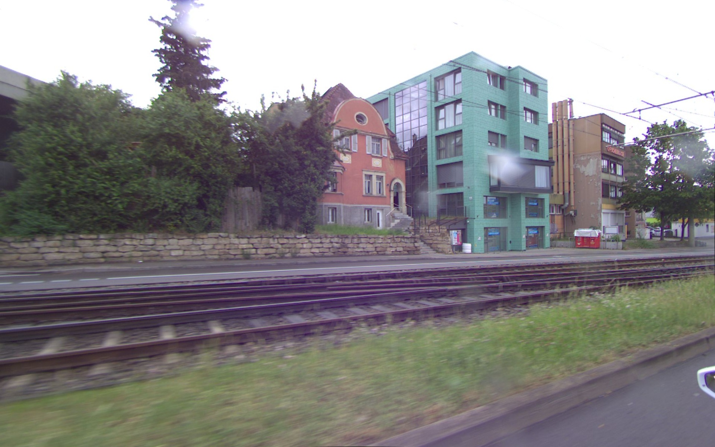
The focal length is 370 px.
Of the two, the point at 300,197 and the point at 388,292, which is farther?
the point at 300,197

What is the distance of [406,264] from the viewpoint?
16.4 m

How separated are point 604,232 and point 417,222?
108ft

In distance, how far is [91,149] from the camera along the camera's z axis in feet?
54.2

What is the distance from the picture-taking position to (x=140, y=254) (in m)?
17.1

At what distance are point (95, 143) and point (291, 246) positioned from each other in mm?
10250

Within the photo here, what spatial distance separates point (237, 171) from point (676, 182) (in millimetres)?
51849

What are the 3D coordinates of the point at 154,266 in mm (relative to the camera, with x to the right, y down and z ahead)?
(-8636, 1641, 15367)

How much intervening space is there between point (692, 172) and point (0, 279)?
200 feet

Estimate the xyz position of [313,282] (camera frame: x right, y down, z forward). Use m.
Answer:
(-1.29, 1.49, 10.16)

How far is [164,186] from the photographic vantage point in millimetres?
17893

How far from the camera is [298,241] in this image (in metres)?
21.0

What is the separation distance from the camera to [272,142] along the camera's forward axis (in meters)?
21.0

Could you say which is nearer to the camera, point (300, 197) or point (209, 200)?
point (209, 200)

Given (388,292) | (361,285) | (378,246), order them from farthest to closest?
(378,246) → (361,285) → (388,292)

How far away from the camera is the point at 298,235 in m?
21.1

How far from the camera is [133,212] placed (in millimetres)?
17740

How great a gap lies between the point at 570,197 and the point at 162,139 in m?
48.6

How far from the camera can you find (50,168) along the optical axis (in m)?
15.6

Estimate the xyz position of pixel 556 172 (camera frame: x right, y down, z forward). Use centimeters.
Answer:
(2655, -700, 4953)

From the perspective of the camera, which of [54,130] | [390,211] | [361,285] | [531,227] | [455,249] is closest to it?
[361,285]

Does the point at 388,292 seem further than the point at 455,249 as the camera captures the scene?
No

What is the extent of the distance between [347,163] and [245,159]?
996cm
